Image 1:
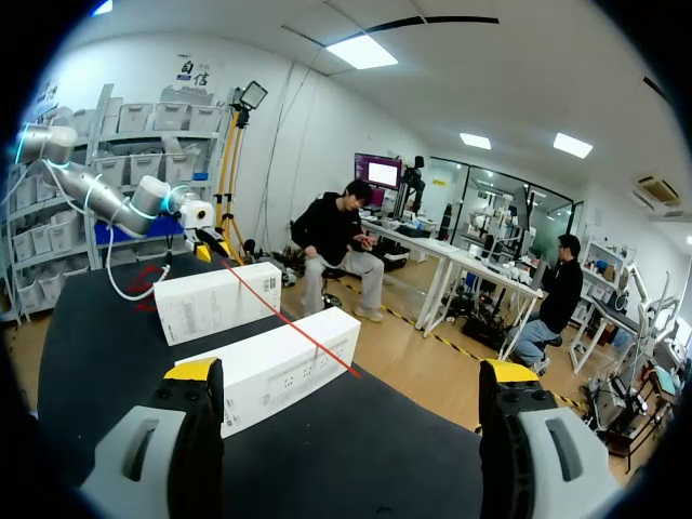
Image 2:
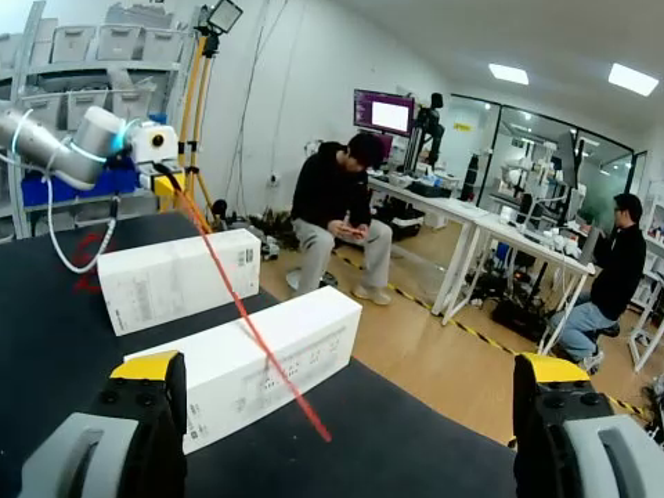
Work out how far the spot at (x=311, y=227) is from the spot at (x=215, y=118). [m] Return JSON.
{"result_m": 1.53}

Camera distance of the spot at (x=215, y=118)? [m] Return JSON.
{"result_m": 2.28}

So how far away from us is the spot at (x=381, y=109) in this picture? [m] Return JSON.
{"result_m": 2.31}

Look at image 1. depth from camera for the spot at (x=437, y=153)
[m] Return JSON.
{"result_m": 5.20}

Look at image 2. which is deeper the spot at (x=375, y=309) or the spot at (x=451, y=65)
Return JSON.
{"result": "spot at (x=451, y=65)"}

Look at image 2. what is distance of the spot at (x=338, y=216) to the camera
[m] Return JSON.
{"result_m": 1.68}

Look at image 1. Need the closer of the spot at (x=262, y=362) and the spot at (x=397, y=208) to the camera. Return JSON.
{"result": "spot at (x=262, y=362)"}

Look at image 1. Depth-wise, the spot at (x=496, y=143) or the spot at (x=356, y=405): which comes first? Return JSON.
{"result": "spot at (x=356, y=405)"}

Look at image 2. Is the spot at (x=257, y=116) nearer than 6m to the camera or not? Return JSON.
{"result": true}

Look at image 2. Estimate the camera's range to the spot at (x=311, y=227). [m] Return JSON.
{"result_m": 1.66}

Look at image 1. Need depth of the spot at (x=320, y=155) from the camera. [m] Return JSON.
{"result_m": 2.98}

